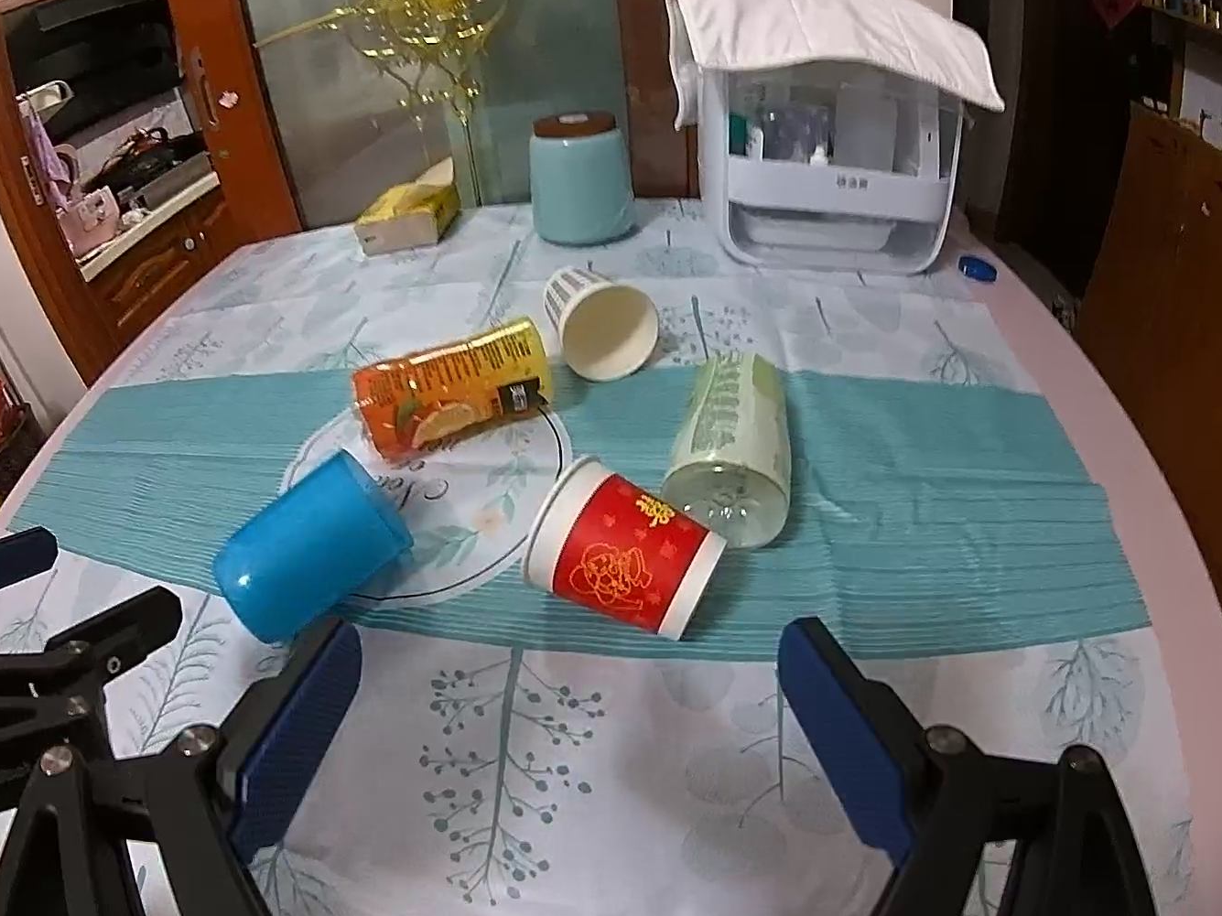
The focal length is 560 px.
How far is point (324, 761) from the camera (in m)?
0.222
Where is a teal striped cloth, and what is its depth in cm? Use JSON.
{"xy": [951, 522], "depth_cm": 27.9}
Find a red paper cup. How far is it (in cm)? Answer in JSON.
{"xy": [605, 544], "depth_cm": 23.2}
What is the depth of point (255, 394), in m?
0.440
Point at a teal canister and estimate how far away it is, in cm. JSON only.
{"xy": [579, 155], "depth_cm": 49.0}
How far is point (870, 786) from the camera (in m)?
0.069
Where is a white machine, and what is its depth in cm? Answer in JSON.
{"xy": [824, 89], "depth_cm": 38.6}
